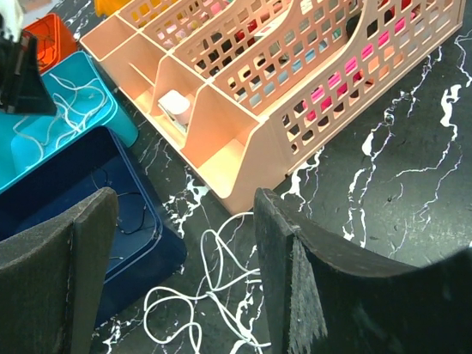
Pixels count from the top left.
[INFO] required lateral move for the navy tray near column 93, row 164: left
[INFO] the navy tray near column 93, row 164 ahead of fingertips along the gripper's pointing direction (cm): 20.5
